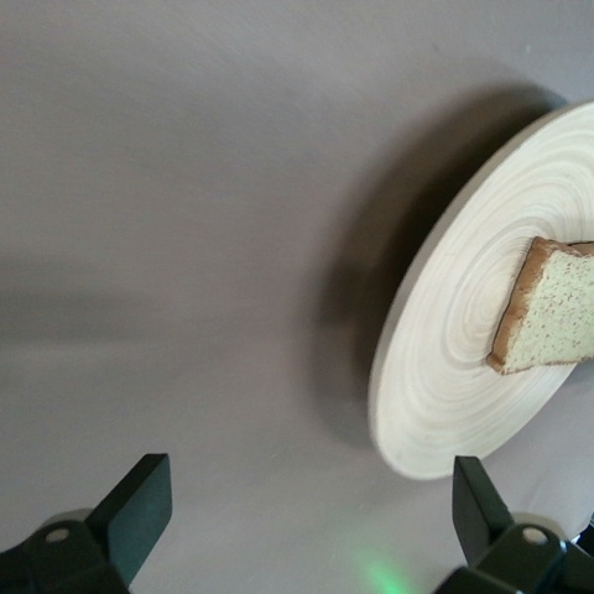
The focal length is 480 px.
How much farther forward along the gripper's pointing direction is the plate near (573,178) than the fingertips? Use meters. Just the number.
0.169
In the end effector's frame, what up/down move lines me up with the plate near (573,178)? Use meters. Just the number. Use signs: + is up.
0.131
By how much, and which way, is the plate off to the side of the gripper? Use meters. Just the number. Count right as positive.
0.166
